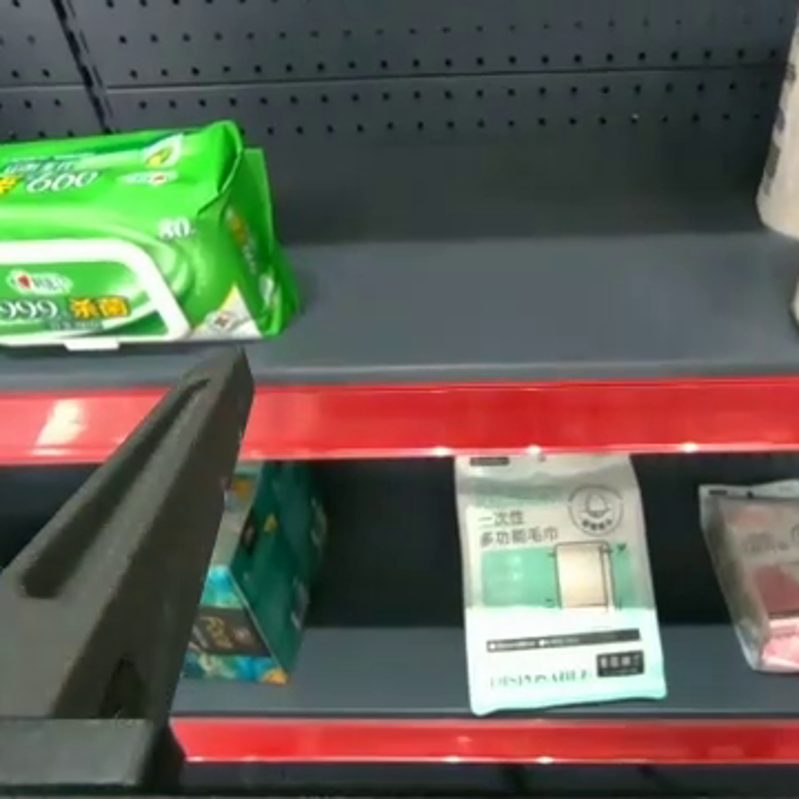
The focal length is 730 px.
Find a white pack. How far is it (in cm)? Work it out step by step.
Position in the image: (562, 622)
Edge pixels: (465, 586), (648, 575)
Apparent size = sqrt((648 - 465)^2 + (586 - 575)^2) = 183 px
True size ≈ 16.7 cm
Depth = focal length * true size / apparent size = 730 * 16.7 / 183 = 66.6 cm
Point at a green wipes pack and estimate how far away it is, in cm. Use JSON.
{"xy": [78, 243], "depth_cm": 33.2}
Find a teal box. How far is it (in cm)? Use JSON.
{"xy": [267, 555], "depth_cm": 61.2}
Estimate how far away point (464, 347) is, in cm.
38.8
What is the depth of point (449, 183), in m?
0.529
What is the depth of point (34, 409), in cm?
37.8
